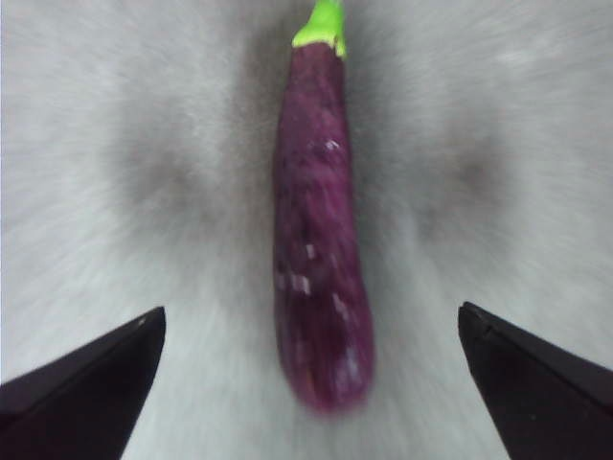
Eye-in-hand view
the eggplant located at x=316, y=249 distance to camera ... 6.8 inches.
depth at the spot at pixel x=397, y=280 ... 8.3 inches.
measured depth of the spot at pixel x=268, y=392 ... 8.2 inches.
